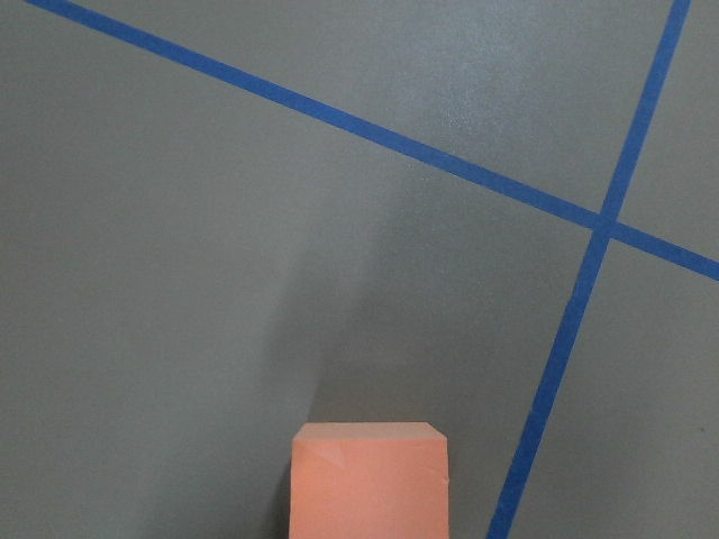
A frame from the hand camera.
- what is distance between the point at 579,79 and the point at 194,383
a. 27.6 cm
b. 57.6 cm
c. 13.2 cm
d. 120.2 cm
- a.
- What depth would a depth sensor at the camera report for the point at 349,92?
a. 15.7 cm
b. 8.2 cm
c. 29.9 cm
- c.
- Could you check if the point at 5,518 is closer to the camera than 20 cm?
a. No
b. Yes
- a.
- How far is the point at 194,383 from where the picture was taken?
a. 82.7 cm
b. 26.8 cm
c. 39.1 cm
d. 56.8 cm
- b.
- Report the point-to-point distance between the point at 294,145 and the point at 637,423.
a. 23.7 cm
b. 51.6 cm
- a.
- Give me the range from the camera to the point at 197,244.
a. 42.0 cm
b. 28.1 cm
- b.
